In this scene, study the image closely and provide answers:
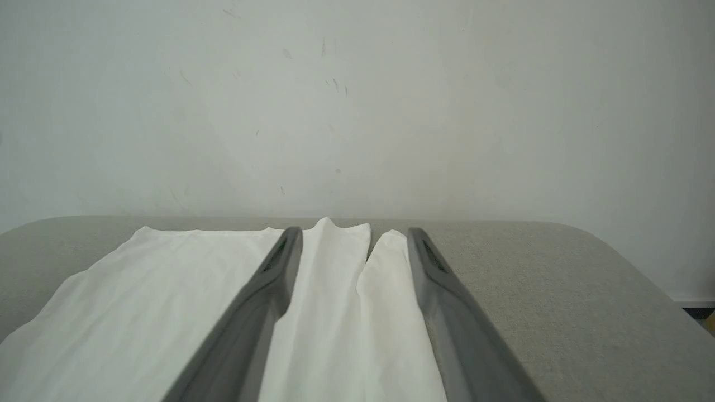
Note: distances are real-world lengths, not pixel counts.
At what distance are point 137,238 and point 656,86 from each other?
2.807ft

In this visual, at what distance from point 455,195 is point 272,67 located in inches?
16.42

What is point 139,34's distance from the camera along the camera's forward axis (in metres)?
0.465

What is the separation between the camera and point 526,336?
24.8 cm

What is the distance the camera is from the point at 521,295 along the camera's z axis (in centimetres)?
29.4

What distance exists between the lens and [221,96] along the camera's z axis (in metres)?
0.506

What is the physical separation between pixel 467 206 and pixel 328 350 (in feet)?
1.422

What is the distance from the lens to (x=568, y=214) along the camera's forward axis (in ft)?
1.797

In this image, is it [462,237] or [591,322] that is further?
[462,237]

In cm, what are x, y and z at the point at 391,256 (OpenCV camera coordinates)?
(4.4, 7.0, 33.6)

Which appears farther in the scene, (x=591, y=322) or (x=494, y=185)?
(x=494, y=185)

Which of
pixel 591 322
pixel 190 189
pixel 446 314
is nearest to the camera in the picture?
pixel 446 314

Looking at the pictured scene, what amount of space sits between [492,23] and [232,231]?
50.9cm

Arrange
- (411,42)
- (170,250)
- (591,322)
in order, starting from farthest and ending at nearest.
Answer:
(411,42)
(170,250)
(591,322)

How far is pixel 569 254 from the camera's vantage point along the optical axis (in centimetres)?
36.9

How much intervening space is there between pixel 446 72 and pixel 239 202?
0.491 meters

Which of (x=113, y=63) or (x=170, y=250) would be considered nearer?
(x=170, y=250)

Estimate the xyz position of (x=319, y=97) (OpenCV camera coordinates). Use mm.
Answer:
(-63, -181, 489)

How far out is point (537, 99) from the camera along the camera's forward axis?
0.454 metres

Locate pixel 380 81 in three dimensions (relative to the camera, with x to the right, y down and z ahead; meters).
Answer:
(0.043, -0.200, 0.467)

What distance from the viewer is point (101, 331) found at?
0.835 ft

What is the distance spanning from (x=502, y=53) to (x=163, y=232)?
599 millimetres

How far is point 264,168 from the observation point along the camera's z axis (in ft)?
1.868
